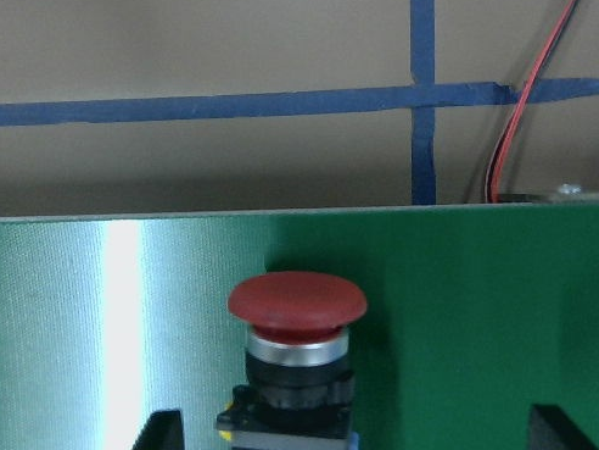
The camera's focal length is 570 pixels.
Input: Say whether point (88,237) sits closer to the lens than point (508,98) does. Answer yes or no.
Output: yes
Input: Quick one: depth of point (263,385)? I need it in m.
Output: I'd estimate 0.162 m.
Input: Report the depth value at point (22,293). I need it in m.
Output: I'd say 0.195 m.
